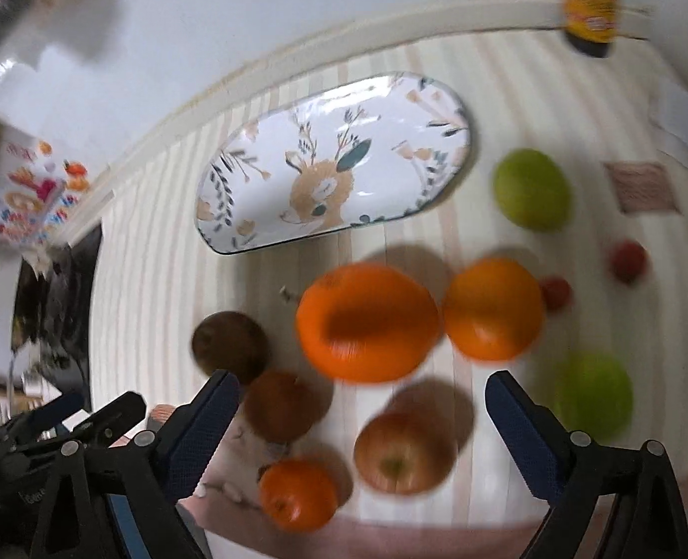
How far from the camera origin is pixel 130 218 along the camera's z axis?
1.343 feet

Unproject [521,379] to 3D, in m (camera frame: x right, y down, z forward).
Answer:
(0.113, 0.064, 0.166)

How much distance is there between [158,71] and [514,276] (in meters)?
0.44

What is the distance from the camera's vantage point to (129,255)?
15.15 inches

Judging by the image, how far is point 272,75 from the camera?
1.015 ft

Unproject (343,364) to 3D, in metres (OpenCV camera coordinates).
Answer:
(0.000, 0.045, 0.161)

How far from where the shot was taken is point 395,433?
15.4 cm

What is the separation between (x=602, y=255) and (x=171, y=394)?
0.42 m

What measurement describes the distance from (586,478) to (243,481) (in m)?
0.28

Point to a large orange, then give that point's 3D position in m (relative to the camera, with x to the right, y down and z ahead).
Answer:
(366,321), at (0.012, 0.022, 0.157)

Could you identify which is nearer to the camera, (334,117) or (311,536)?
(311,536)

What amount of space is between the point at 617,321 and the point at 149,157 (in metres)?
0.63

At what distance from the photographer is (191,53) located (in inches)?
10.27

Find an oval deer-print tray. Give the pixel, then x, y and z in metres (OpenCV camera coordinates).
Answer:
(404, 112), at (0.049, -0.142, 0.230)

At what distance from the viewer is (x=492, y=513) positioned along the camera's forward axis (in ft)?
0.48

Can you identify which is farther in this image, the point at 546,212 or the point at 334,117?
the point at 334,117

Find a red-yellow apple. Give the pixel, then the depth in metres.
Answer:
(404,451), 0.143 metres

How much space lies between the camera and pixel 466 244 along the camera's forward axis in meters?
0.20

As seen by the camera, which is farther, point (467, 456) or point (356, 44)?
point (356, 44)

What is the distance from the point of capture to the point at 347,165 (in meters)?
0.24
